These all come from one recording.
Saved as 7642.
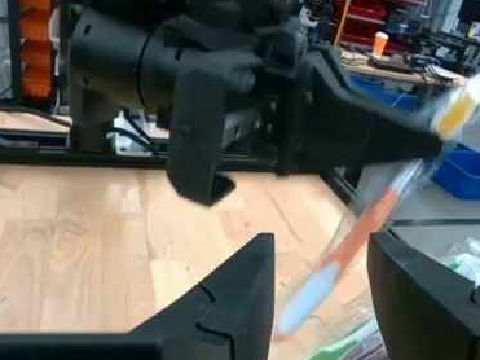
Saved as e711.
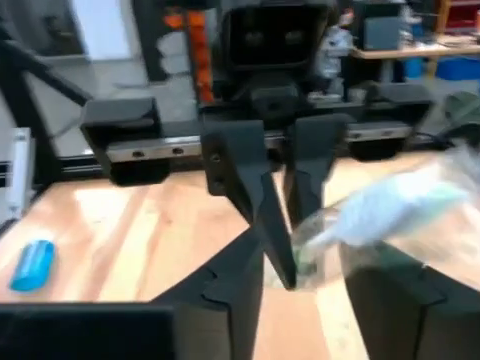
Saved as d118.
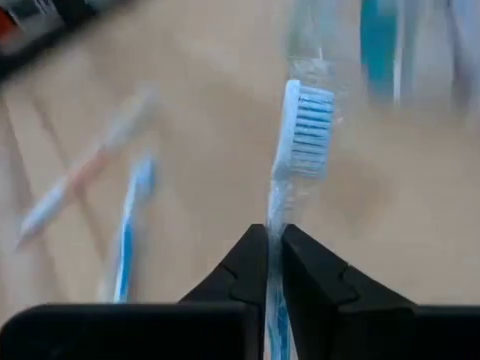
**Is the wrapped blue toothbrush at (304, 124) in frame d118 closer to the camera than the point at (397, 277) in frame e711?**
no

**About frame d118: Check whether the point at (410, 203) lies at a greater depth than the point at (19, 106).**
no

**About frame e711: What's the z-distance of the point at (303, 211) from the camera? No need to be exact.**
~6 inches

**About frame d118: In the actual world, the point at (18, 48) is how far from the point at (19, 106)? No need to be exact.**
~5 inches

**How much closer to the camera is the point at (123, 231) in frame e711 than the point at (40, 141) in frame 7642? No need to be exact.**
5 inches

